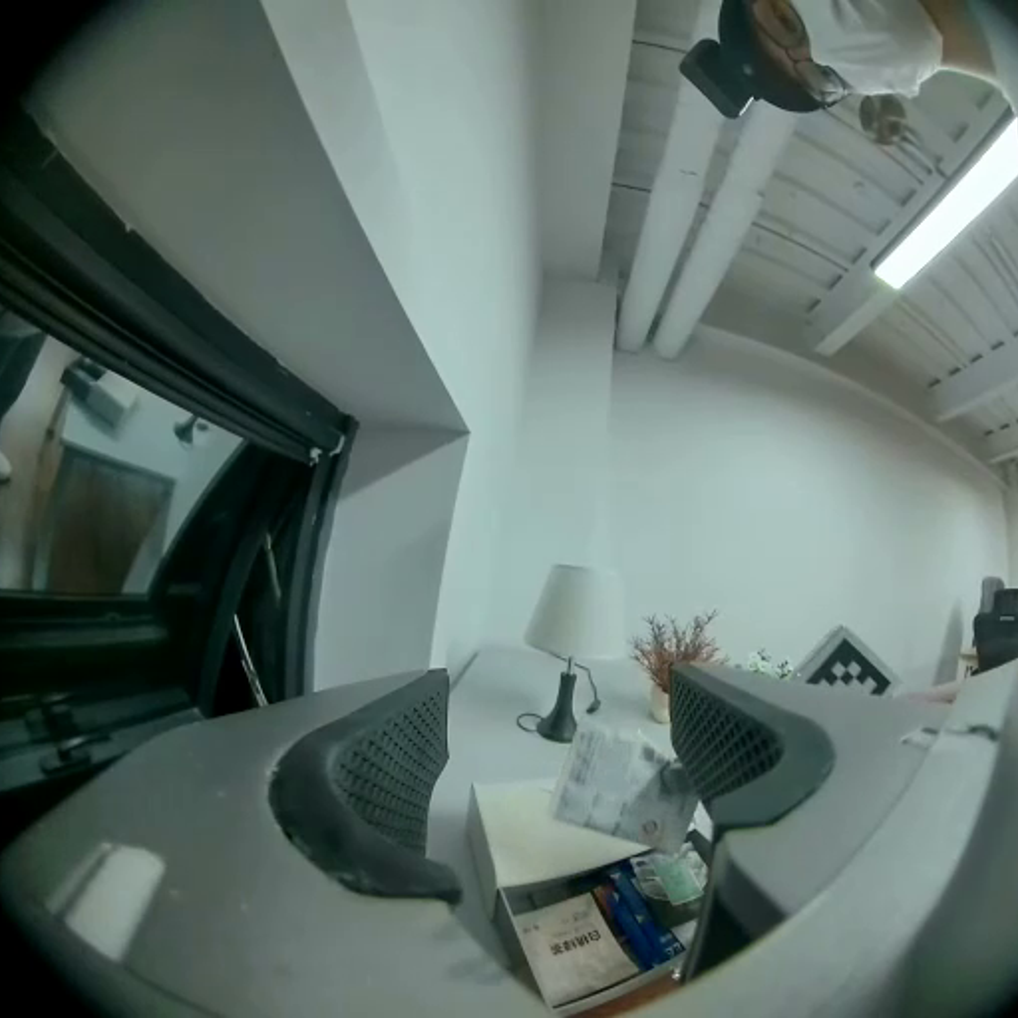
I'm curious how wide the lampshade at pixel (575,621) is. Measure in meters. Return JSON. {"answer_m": 0.169}
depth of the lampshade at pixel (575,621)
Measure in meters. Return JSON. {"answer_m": 0.523}
